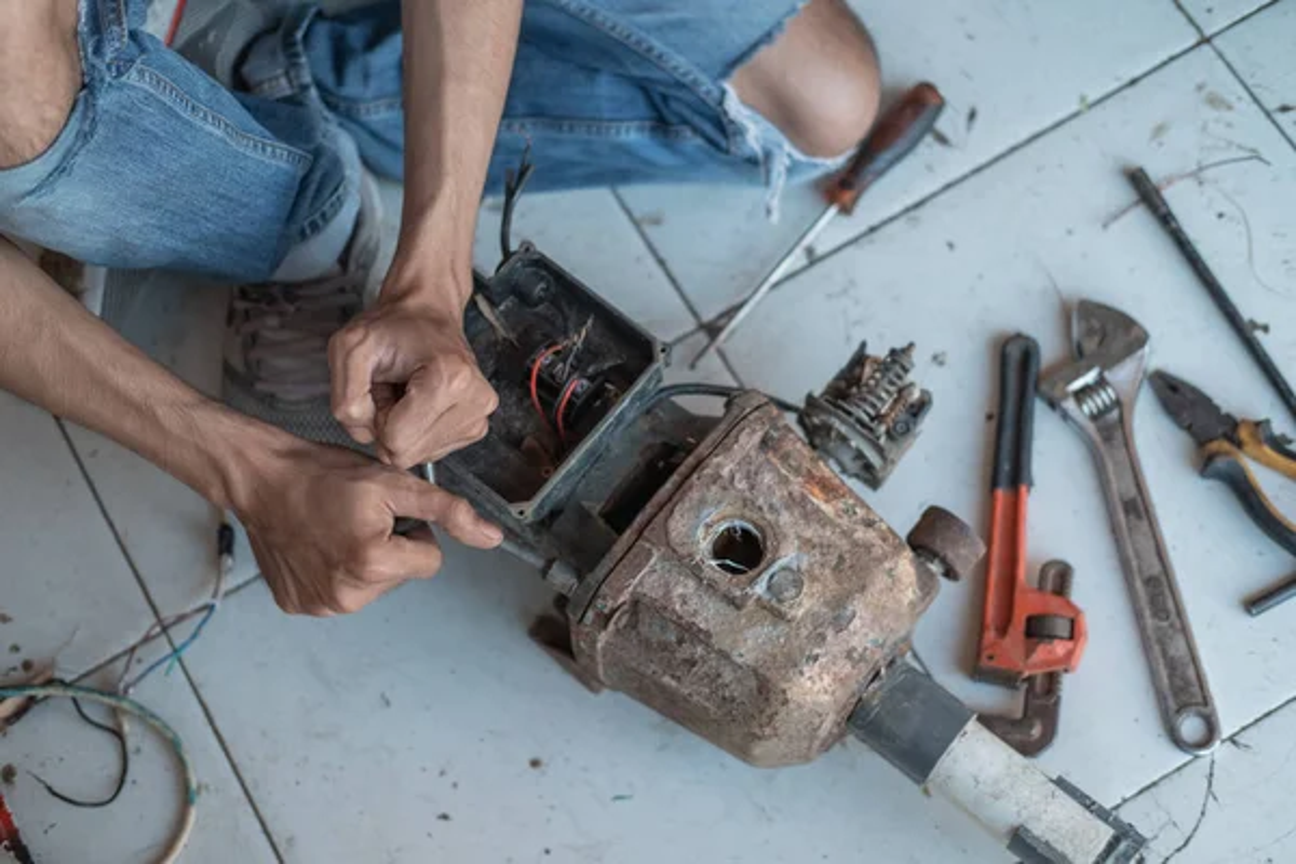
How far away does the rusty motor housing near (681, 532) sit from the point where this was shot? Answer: about 35.9 in
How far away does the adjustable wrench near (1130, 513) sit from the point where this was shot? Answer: about 42.1 in
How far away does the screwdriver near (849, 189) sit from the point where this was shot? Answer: about 44.3 in
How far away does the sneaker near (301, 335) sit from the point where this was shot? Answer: about 43.3 in
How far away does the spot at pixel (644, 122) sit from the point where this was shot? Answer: about 43.1 in
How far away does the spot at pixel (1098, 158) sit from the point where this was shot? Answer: about 45.0 in
